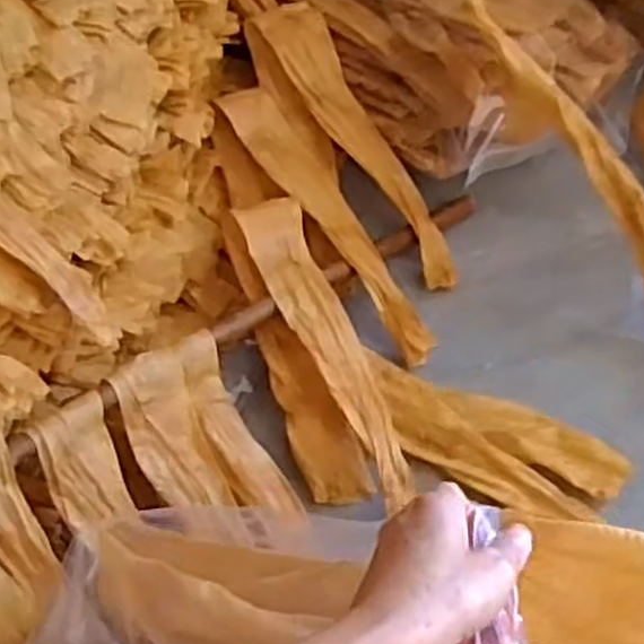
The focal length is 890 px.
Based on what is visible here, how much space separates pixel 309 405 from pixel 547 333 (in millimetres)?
278

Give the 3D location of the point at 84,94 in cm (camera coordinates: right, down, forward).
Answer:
(-21.3, -20.2, 80.7)

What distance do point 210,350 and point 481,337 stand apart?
1.021 ft

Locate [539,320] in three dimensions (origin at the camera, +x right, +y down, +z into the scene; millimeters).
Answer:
(227, 0, 966)

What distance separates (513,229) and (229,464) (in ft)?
1.399

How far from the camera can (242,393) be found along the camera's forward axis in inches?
35.14

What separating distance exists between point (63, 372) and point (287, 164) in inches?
12.74

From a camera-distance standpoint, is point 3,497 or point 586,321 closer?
point 3,497

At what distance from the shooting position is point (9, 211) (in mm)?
724

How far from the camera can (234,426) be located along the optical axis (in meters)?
0.785

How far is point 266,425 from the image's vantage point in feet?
2.898

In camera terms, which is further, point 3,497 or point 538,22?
point 538,22

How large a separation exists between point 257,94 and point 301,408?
0.346 metres

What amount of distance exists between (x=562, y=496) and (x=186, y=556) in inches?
15.35

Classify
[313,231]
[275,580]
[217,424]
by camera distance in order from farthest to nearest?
1. [313,231]
2. [217,424]
3. [275,580]

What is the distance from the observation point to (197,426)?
0.771 metres

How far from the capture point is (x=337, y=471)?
84.0 cm

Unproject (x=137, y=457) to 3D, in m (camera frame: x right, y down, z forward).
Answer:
(-0.157, 0.115, 0.742)

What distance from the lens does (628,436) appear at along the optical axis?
906 millimetres

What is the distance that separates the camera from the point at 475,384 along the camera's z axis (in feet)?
3.074

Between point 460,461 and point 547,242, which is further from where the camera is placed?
point 547,242

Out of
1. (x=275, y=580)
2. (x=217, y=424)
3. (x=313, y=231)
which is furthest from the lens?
(x=313, y=231)

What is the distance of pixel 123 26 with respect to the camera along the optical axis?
0.850 meters
